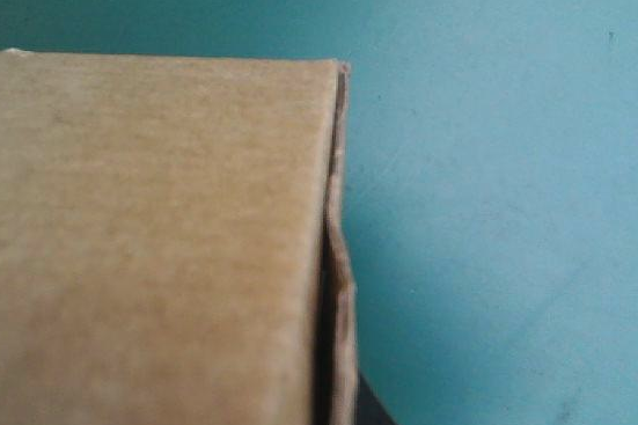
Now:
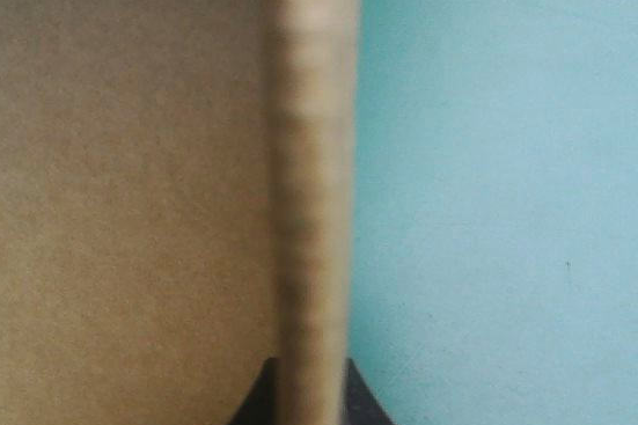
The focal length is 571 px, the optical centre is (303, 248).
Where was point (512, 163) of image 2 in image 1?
out of view
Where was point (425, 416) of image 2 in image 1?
[412, 219]
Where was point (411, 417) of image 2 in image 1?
[393, 221]
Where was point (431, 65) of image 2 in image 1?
out of view
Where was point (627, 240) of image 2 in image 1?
out of view
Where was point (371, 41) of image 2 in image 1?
out of view
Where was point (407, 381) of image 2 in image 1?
[391, 173]
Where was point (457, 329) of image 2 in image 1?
[470, 99]
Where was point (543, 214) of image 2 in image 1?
out of view
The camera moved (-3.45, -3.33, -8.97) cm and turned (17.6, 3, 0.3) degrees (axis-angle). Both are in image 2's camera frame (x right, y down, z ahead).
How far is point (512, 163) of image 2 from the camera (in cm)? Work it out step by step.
In image 1: out of view, so can't triangulate
Estimated depth ≈ 35.2 cm
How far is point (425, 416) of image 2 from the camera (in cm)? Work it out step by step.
In image 1: (412, 219)
Lens distortion: small
Without the rotation = (412, 219) rotated by (-17.6, -3, -0.3) degrees = (384, 397)
Disparity in x = 384 - 425 = -41 px
Pixels from centre = 384 - 303 = 81 px
Depth = (focal length * move right - pixels from centre * move ahead) / disparity = (571 * (-3.45) - 81 * (-8.97)) / (-41) = (-1969.95 - (-726.57)) / (-41) = -1243.38 / (-41) = 30.3 cm
